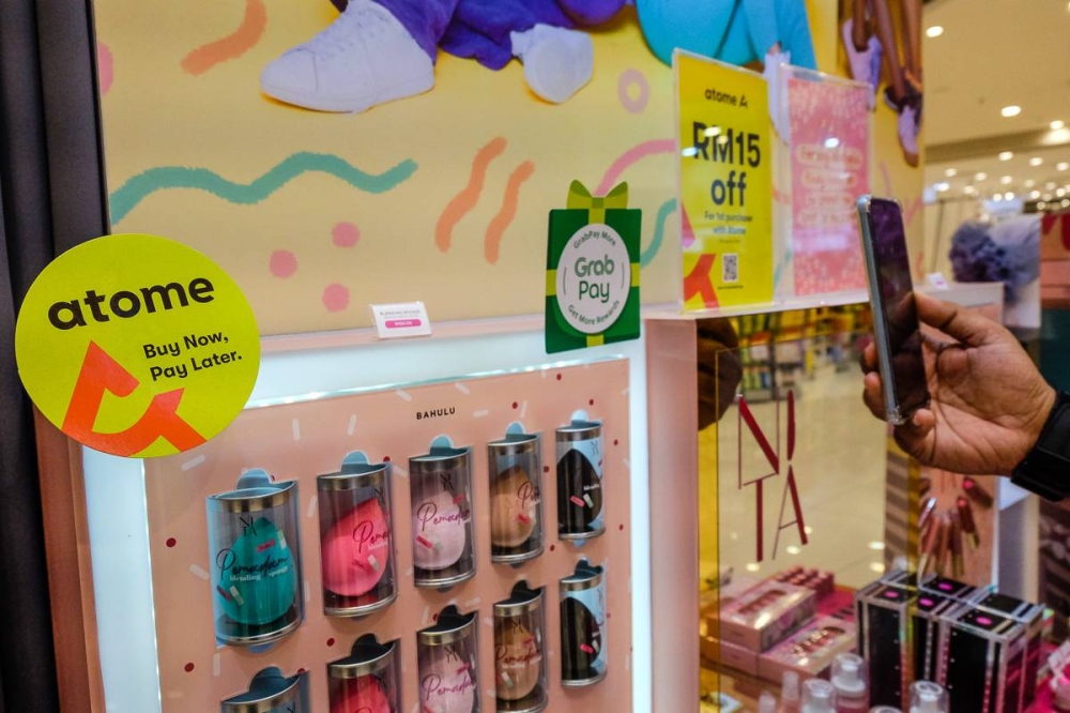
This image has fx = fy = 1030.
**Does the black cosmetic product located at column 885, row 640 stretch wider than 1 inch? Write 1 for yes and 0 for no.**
1

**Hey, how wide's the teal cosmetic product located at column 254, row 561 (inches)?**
Approximately 1.9 inches

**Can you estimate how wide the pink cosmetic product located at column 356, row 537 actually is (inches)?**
Approximately 1.7 inches

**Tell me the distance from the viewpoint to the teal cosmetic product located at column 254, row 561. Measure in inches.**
Approximately 22.5 inches

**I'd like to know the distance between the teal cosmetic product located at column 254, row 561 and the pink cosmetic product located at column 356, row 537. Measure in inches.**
Approximately 2.5 inches

